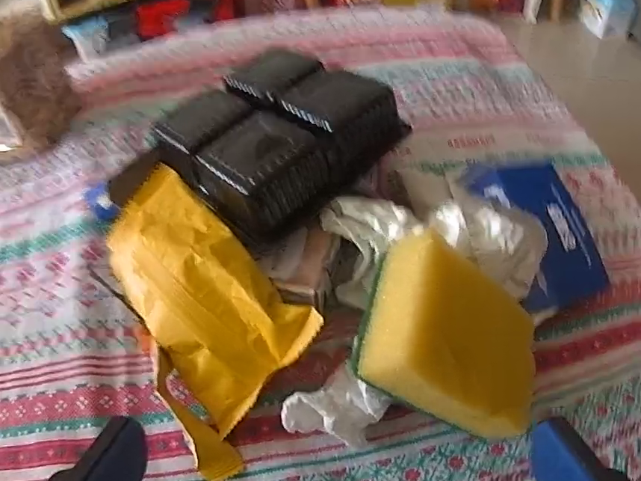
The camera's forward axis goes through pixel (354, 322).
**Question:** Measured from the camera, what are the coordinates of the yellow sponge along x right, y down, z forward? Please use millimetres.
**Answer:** (40, 17, 166)

